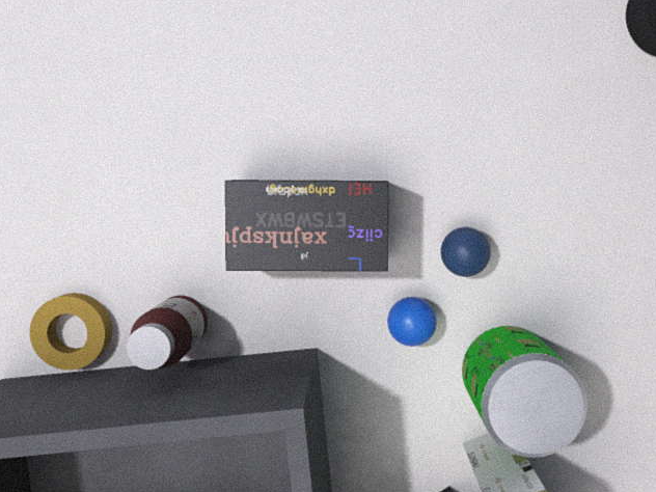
Q: Distance of the box at pixel (x=306, y=225) relative to the can at pixel (x=523, y=391)?
A: 19 centimetres
Q: which of the surface at (x=468, y=417) and the can at pixel (x=523, y=391) does the camera see from farther away
A: The surface at (x=468, y=417)
Q: Checking: how far is the box at pixel (x=306, y=225) from my camera right now?
A: 56 centimetres
